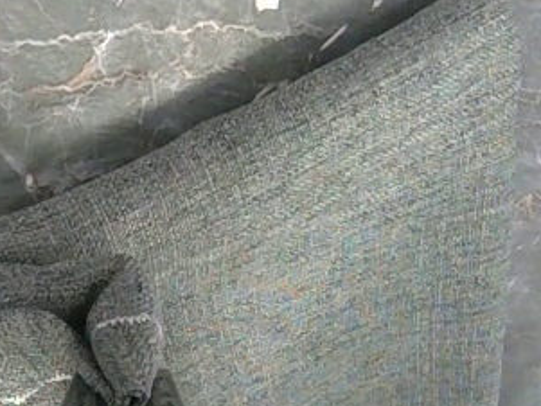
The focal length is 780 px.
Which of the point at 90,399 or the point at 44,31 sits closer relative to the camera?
the point at 90,399

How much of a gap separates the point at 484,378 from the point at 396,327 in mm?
50

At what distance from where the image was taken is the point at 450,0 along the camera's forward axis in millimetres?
204

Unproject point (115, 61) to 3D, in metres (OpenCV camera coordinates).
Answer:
(-0.033, -0.029, 0.163)

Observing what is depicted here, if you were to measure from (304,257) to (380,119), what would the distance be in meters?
0.04

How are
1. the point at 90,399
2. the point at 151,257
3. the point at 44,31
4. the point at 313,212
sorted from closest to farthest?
the point at 90,399 → the point at 44,31 → the point at 151,257 → the point at 313,212

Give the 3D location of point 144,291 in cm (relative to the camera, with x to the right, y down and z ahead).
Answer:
(-2.8, 1.9, 16.8)

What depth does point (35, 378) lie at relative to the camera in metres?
0.15

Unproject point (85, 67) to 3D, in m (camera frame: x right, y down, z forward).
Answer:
(-0.038, -0.028, 0.160)

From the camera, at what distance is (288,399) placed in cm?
24.5

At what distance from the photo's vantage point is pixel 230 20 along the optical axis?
0.18 metres

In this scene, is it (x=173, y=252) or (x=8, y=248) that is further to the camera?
(x=173, y=252)

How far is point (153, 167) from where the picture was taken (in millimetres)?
173

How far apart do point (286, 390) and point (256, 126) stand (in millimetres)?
97

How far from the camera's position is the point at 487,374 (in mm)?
280

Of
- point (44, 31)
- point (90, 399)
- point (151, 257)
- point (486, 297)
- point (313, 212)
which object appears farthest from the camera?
point (486, 297)

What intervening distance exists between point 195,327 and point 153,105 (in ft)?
0.20

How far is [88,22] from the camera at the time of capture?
0.16 metres

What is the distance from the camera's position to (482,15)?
0.667 feet

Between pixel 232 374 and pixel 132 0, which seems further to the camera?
pixel 232 374

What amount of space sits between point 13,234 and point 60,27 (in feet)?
0.14

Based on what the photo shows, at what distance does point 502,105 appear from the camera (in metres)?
0.22

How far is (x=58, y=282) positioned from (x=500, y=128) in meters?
0.13
